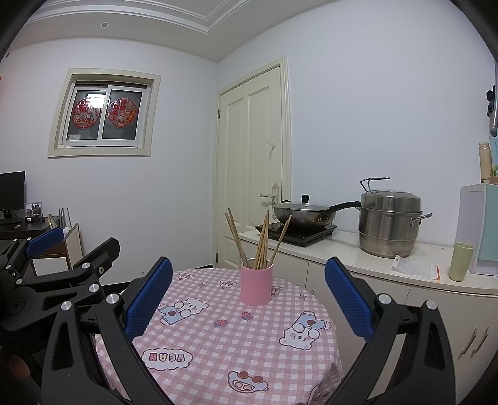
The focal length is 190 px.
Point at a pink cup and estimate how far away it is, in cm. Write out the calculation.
Pixel: (256, 283)
Opposite edges: (240, 284), (272, 285)
Apparent size = √((272 − 240)² + (285 − 284)²) = 32 px
Actual size ≈ 7.8 cm
Distance = focal length × actual size ÷ apparent size = 190 × 7.8 ÷ 32 = 46.3 cm
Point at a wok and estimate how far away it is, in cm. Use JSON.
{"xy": [307, 215], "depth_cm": 79.0}
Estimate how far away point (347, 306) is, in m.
0.084
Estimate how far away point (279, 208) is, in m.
0.884
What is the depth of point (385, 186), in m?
0.804
